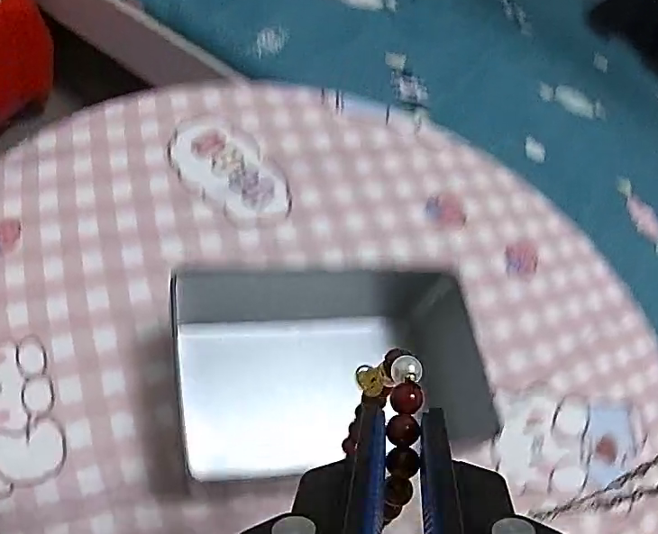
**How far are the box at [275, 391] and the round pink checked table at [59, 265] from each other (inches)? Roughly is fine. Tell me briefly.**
6 inches

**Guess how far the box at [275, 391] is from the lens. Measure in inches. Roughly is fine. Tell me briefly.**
I'd say 11 inches.

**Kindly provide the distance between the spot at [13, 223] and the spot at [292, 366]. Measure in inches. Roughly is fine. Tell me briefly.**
About 7 inches, straight-line.

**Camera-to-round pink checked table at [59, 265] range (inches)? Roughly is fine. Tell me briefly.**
That's 11 inches.

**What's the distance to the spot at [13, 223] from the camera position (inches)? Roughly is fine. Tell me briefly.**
The camera is 12 inches from the spot at [13, 223].

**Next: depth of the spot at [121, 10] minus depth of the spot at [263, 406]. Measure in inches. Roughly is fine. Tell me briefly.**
Just about 23 inches.

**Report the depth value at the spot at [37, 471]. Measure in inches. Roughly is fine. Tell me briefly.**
I'd estimate 9 inches.

